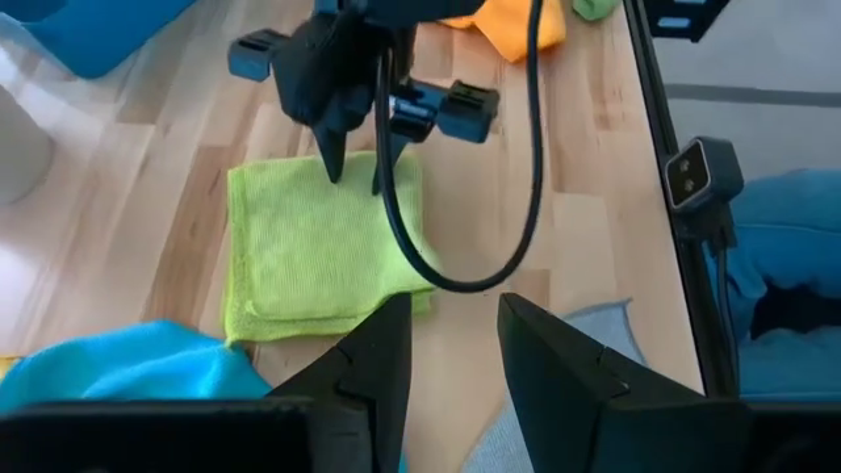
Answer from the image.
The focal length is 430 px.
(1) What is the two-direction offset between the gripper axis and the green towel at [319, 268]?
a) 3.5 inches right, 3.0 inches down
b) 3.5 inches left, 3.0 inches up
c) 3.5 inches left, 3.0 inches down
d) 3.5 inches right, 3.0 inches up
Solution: c) 3.5 inches left, 3.0 inches down
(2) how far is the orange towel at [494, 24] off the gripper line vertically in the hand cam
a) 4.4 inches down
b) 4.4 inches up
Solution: b) 4.4 inches up
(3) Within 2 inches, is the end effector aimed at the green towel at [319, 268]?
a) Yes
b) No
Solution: b) No
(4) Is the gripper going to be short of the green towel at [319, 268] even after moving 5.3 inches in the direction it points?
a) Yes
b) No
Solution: a) Yes
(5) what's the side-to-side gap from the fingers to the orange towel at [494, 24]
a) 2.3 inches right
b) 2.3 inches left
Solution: a) 2.3 inches right
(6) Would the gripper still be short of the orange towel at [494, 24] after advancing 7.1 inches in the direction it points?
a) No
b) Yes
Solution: b) Yes
